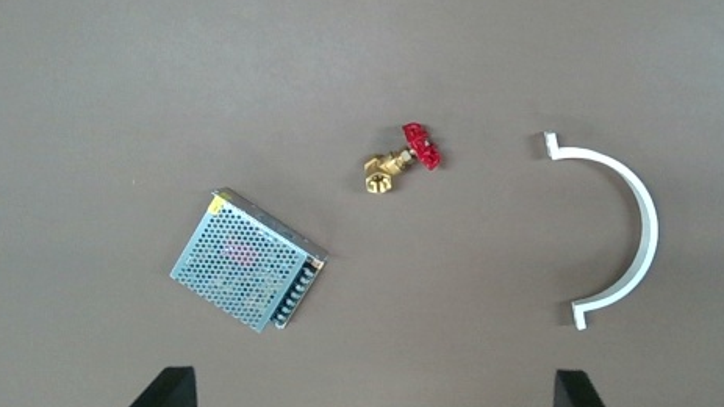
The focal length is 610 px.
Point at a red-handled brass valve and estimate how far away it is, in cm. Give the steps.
Pixel: (382, 168)
Edges: (366, 172), (430, 141)
Size in the image = sqrt((430 - 366)^2 + (172 - 141)^2) = 71 px
Actual size ≈ 7.2 cm
Distance from the camera = focal length * actual size / size in the image = 610 * 7.2 / 71 = 61.9 cm
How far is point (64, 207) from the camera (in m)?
0.648
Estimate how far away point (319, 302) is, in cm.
64.2
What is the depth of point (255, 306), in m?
0.625
